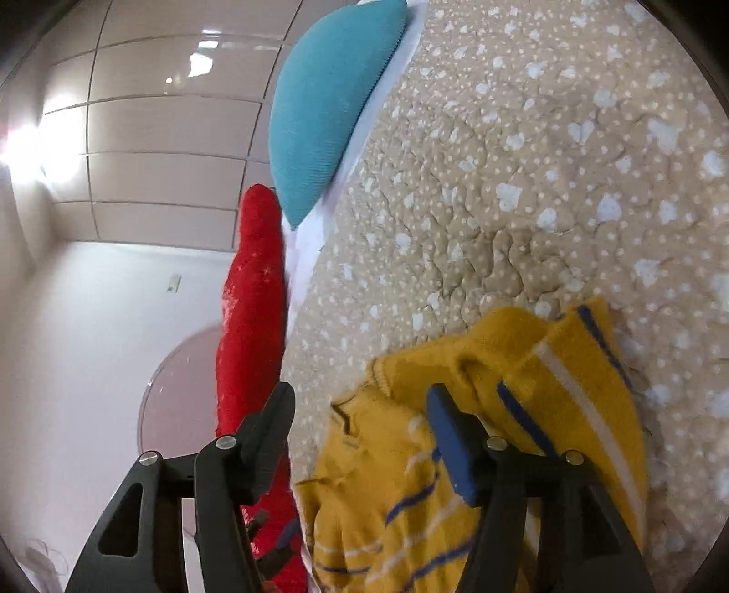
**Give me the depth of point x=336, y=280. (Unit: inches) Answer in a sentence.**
Looking through the camera, point x=336, y=280 is about 13.1 inches away.

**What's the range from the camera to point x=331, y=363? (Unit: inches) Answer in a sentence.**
The estimated depth of point x=331, y=363 from the camera is 14.1 inches.

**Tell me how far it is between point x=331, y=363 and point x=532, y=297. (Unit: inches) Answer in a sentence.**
A straight line from point x=331, y=363 to point x=532, y=297 would be 11.0 inches long.

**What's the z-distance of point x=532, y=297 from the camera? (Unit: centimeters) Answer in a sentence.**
From the viewpoint of this photo, point x=532, y=297 is 11.6 centimeters away.

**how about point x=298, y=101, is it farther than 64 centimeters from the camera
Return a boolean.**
False

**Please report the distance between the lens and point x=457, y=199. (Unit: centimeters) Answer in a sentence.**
Relative to the camera, point x=457, y=199 sits at a depth of 16.4 centimeters.

